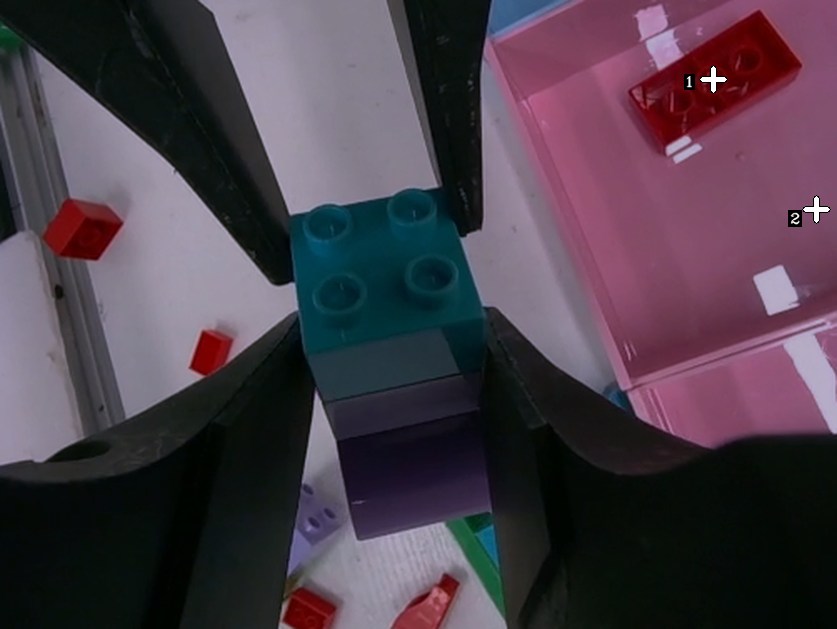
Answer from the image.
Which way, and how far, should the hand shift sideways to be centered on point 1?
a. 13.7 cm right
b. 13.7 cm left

a

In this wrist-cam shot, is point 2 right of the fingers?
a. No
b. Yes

b

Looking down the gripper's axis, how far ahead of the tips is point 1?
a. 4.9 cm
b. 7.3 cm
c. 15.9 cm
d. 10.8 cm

c

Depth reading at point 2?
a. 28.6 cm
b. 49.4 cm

a

